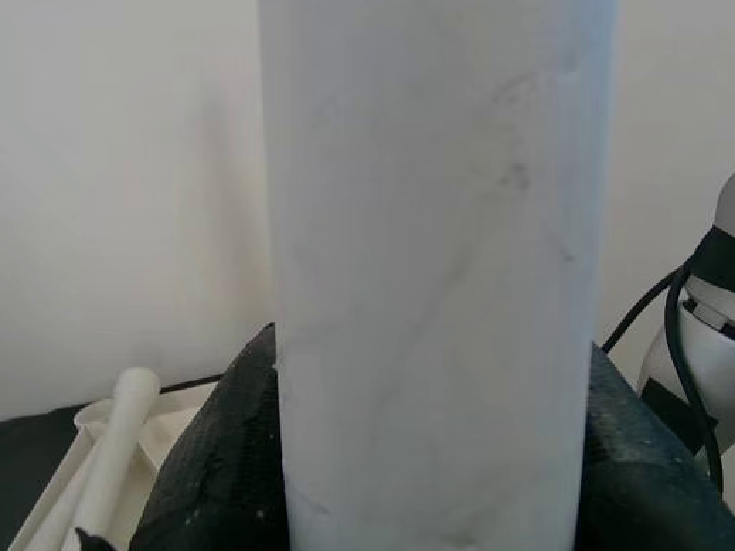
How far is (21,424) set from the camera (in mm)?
863

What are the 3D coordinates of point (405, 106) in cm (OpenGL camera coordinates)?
(0.4, 1.6, -5.6)

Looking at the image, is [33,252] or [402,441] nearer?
[402,441]

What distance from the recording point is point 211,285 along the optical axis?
2.722 feet

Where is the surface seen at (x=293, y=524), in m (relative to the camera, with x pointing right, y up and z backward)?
(-0.008, -0.026, -0.061)

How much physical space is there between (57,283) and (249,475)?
0.860 m

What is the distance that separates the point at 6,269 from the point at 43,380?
0.570ft

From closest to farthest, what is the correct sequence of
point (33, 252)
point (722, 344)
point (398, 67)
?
1. point (398, 67)
2. point (722, 344)
3. point (33, 252)

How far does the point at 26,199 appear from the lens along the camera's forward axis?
78.4 centimetres

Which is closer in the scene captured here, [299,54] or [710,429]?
[299,54]

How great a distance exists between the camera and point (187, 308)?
837 mm

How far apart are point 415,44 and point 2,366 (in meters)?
0.961

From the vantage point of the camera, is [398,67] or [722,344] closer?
[398,67]

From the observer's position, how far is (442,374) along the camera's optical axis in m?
0.059

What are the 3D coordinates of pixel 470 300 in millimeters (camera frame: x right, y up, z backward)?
(11, -3, -60)

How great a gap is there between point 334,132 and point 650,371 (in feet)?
0.955

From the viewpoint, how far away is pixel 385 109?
0.057 meters

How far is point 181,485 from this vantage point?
61 millimetres

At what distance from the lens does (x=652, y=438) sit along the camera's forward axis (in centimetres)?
6.5

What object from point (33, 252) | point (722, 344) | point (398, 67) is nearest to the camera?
point (398, 67)

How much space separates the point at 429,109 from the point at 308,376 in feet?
0.096

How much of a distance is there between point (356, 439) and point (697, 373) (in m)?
0.275

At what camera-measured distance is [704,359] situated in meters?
0.276
